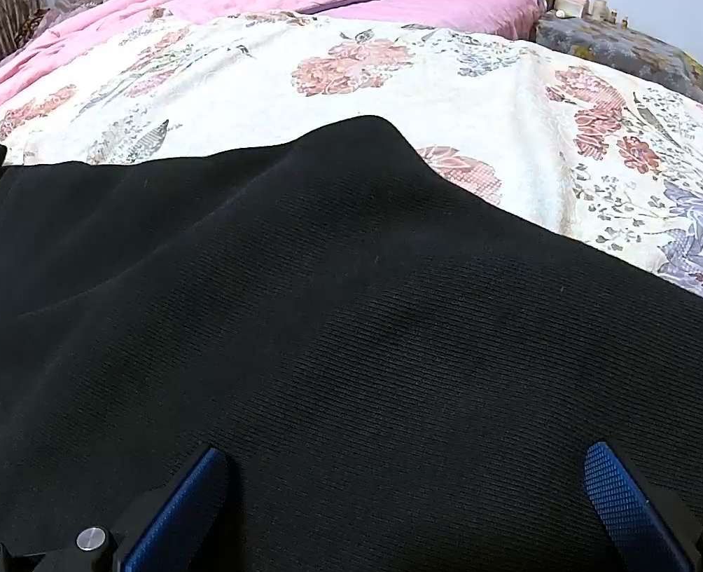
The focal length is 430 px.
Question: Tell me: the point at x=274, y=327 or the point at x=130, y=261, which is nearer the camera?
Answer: I'd say the point at x=274, y=327.

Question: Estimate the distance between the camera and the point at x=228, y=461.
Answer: Looks like 4.3 inches.

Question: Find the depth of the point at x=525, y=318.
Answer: Its depth is about 4.6 inches.

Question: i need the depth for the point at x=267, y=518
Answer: That's 3.9 inches.

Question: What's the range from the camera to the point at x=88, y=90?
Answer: Around 16.8 inches.

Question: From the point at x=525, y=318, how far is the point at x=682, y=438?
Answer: About 2.3 inches apart.

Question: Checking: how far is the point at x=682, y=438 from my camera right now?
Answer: I'd estimate 3.4 inches.

